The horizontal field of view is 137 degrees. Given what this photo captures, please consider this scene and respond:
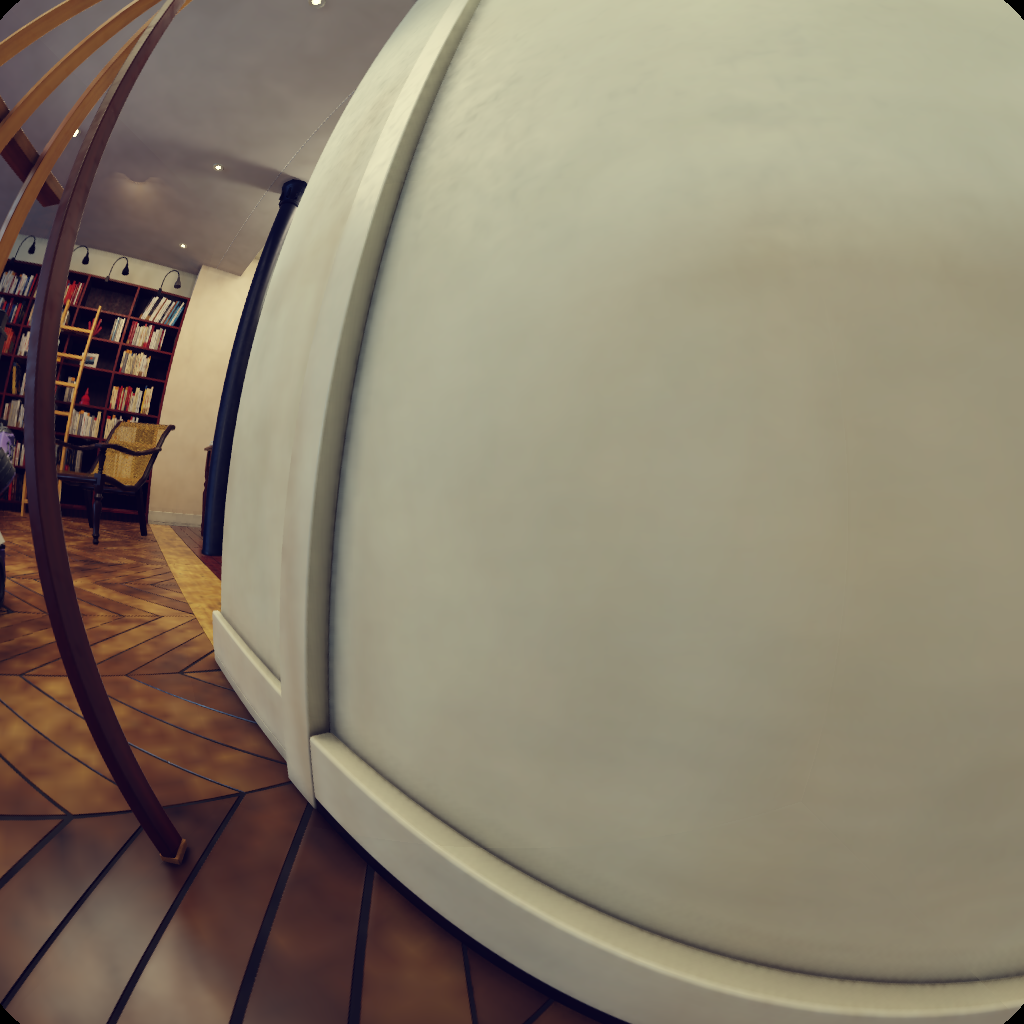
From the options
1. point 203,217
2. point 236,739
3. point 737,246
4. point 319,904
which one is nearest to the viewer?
point 737,246

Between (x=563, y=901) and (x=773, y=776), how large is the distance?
0.199 m

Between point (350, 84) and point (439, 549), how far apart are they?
9.073 ft

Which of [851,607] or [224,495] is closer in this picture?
[851,607]

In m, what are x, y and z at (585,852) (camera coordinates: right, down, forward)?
(0.055, 0.253, 0.245)

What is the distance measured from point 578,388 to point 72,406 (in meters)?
4.451

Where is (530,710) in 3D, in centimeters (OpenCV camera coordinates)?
(1.3, 14.4, 28.8)

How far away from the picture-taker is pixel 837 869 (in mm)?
137

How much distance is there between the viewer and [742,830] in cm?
18.3

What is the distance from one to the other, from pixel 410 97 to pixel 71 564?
7.231ft

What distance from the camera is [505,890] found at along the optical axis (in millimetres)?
248

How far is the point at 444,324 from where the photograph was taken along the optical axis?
0.382 metres

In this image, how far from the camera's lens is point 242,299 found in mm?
3596

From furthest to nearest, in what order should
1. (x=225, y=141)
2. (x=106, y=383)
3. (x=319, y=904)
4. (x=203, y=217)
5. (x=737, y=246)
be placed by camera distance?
(x=106, y=383) > (x=203, y=217) > (x=225, y=141) > (x=319, y=904) > (x=737, y=246)

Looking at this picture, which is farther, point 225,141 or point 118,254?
point 118,254

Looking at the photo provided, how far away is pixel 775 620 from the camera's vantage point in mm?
195

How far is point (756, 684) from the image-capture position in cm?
19.6

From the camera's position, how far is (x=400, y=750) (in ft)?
1.245

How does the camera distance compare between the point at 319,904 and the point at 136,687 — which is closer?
the point at 319,904

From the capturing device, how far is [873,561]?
0.163m

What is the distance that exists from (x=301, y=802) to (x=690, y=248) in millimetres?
751

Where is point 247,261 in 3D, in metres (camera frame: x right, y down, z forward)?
(-2.683, -2.541, 3.242)

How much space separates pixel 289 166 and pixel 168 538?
113.33 inches
